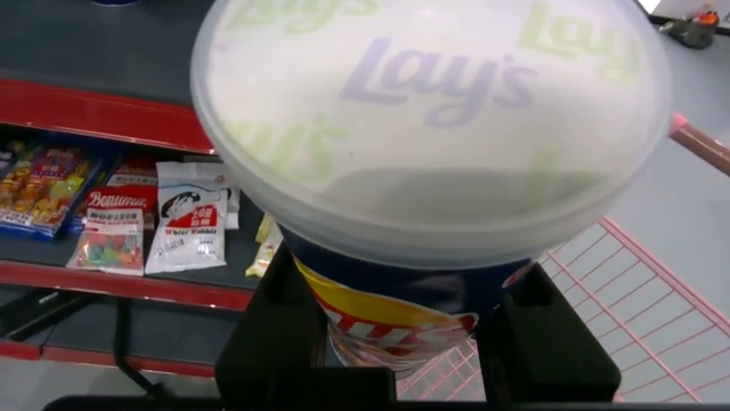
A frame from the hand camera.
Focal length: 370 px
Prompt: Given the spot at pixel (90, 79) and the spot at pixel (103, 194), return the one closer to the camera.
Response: spot at pixel (90, 79)

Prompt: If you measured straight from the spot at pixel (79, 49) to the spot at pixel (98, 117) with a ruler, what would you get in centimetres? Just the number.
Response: 8.8

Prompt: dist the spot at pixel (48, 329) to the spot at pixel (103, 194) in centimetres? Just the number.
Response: 54.5

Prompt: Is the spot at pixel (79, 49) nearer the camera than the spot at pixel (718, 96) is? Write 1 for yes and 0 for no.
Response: 1

